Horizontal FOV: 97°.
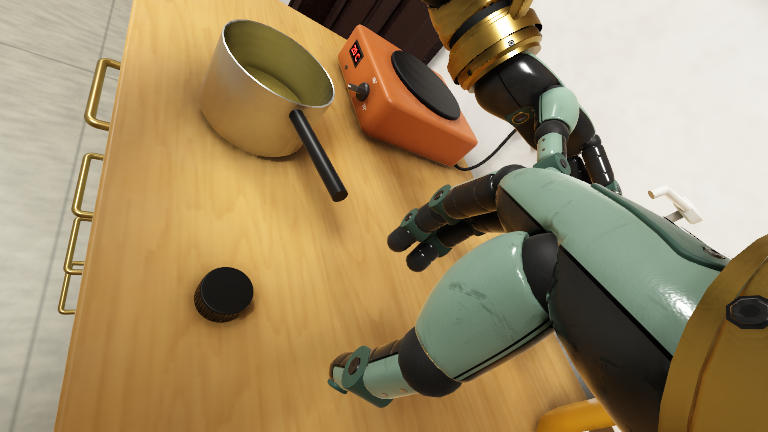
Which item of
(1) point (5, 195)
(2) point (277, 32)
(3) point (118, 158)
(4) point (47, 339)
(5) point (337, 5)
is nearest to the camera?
(3) point (118, 158)

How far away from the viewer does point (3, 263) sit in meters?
0.83

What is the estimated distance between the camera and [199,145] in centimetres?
31.9

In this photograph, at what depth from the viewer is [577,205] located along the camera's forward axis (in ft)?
0.25

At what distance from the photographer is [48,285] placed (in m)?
0.86

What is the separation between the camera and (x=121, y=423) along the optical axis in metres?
0.18

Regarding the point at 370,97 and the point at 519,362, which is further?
the point at 370,97

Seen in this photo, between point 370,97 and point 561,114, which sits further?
point 370,97

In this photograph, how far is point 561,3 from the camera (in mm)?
617

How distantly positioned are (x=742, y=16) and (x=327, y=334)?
628mm

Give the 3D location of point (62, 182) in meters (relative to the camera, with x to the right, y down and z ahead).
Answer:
(-0.944, -0.098, 1.007)

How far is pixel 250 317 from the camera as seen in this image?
0.26m

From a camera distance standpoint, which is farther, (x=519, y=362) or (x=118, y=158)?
(x=519, y=362)

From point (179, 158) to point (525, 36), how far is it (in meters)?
0.29

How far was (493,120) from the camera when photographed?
69.0cm

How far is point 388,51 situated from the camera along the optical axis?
0.57 metres

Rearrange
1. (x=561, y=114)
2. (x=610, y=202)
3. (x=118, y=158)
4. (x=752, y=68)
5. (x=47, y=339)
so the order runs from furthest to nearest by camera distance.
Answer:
(x=47, y=339) > (x=752, y=68) > (x=118, y=158) > (x=561, y=114) > (x=610, y=202)

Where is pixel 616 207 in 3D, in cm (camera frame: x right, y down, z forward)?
(4.9, -0.2, 7.2)

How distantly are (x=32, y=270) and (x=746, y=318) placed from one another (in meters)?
1.24

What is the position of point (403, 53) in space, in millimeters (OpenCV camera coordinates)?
(34, -279, 590)

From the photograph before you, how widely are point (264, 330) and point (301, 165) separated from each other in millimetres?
196

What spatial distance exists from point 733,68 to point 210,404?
66.4 cm

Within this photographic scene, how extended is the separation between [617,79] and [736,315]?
631 mm
